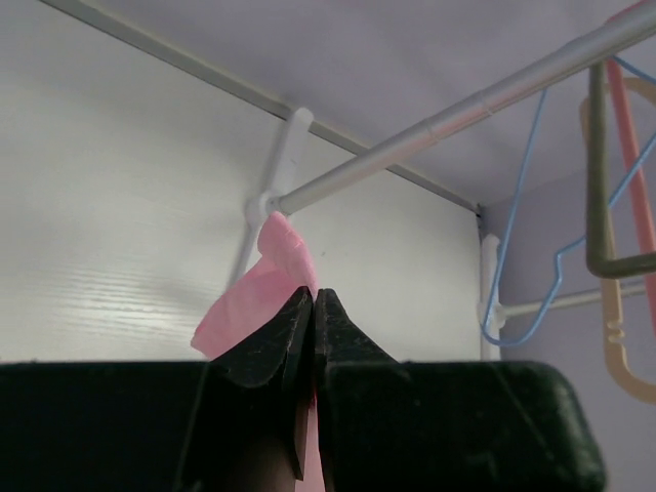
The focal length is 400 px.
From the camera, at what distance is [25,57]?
38.0 cm

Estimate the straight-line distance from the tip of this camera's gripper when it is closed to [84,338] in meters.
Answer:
0.30

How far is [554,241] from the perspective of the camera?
83.2 centimetres

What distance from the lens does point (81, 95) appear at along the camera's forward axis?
1.326 feet

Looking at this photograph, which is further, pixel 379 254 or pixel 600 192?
pixel 379 254

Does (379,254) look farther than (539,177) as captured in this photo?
No

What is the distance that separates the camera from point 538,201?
2.869ft

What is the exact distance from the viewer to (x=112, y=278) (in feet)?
1.24

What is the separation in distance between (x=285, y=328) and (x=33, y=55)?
1.473 ft

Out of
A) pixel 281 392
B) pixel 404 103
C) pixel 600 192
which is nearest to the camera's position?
pixel 281 392

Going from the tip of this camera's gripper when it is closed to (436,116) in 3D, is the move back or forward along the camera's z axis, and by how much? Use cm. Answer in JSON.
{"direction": "forward", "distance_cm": 18.4}

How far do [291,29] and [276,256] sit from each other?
411mm

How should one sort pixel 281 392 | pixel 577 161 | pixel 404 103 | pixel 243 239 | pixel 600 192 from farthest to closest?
pixel 577 161 → pixel 404 103 → pixel 243 239 → pixel 600 192 → pixel 281 392

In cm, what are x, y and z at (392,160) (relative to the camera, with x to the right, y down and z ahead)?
(5.7, -8.5, 37.4)

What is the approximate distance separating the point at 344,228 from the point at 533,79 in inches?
14.24

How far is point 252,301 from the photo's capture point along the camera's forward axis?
20.4 cm

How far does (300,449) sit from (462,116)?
290mm

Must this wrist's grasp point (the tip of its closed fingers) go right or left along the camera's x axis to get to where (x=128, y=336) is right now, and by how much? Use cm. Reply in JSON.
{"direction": "left", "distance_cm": 18.3}

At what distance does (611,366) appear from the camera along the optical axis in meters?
0.36

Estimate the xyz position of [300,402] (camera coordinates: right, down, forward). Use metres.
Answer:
(-0.007, 0.036, 0.096)

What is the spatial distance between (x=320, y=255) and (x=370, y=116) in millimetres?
254

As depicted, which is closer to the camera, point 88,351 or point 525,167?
point 88,351

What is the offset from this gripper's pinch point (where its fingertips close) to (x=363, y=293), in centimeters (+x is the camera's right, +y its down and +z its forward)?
(5.4, 4.6, 45.1)

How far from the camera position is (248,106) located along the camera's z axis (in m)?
0.55

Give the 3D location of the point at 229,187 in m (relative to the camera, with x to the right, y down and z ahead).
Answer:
(-0.125, -0.080, 0.493)

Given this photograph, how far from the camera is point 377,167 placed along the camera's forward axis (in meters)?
0.39

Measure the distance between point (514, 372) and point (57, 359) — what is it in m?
0.39
